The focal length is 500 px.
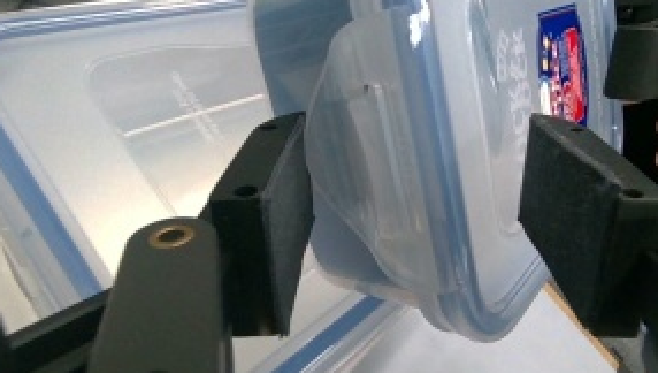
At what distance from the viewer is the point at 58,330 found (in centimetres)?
6.8

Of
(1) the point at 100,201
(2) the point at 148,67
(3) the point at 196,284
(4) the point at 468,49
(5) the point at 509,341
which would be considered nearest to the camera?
(3) the point at 196,284

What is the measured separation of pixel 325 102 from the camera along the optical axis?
10.9 centimetres

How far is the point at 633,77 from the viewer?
0.147 metres

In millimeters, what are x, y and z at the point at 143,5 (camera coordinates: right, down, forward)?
(-59, -58, 164)

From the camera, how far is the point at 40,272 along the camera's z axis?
4.64 inches

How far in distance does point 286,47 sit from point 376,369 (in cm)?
36.8

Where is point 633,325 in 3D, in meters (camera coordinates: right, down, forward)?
(0.049, 0.022, 0.075)

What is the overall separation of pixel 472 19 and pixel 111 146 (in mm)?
97

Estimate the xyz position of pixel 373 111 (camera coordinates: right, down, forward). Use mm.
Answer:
(9, -15, 101)

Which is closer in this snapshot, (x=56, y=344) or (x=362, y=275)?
(x=56, y=344)

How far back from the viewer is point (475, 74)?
0.339ft

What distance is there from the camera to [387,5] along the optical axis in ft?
0.304

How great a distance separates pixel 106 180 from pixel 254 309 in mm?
69

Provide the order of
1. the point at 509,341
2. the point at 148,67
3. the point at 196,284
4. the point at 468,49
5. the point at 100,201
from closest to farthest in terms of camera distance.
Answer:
the point at 196,284, the point at 468,49, the point at 100,201, the point at 148,67, the point at 509,341

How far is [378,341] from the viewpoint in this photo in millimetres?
446

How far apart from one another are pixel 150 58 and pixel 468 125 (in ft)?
0.336

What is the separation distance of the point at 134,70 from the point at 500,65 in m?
0.105

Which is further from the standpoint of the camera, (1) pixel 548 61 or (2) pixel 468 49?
(1) pixel 548 61

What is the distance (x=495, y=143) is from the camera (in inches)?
4.35

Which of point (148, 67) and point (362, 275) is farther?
point (148, 67)

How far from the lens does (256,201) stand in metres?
0.076

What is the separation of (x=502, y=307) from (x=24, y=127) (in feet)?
0.406
